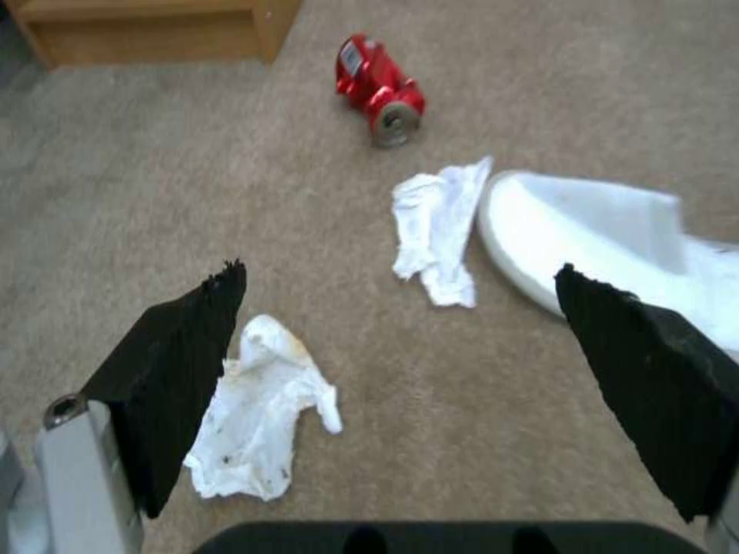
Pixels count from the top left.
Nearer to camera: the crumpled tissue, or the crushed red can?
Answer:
Pretty sure it's the crumpled tissue.
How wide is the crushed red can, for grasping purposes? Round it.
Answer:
That'd be about 3 in.
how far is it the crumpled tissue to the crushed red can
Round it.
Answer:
~11 in
